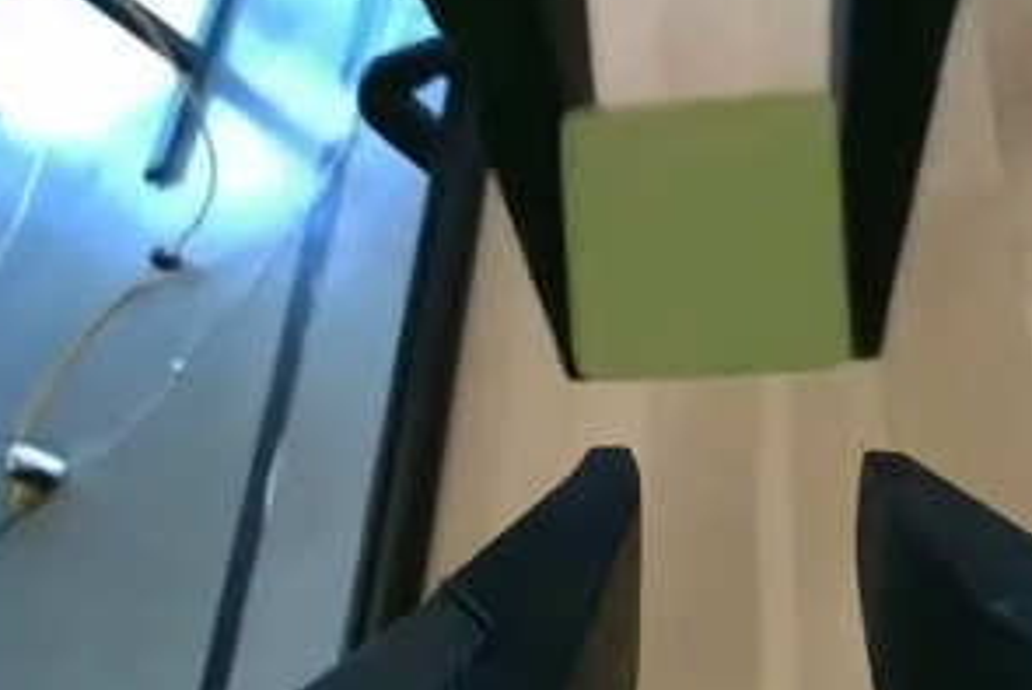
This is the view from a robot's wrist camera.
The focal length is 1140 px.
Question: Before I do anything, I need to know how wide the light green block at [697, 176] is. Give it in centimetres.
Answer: 3.1 centimetres

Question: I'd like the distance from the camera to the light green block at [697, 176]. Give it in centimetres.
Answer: 13.0 centimetres

